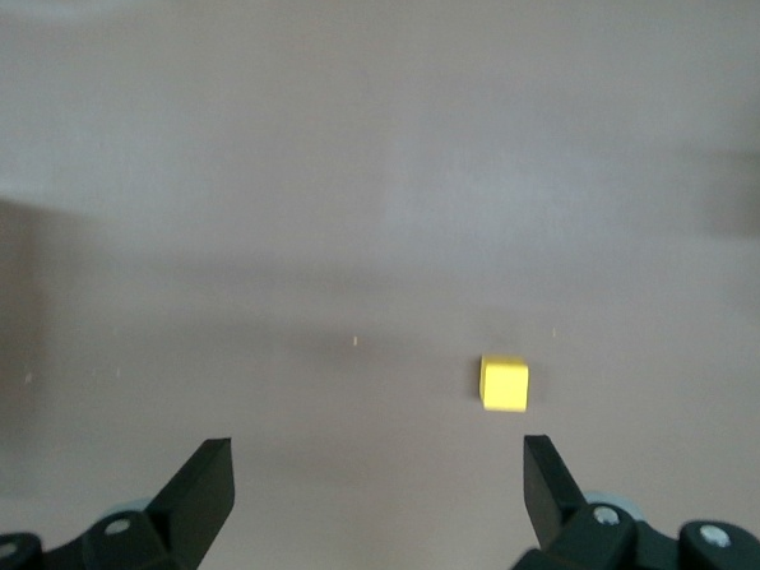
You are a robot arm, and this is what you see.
the yellow block seen at 505,372 fingertip range = 43 cm
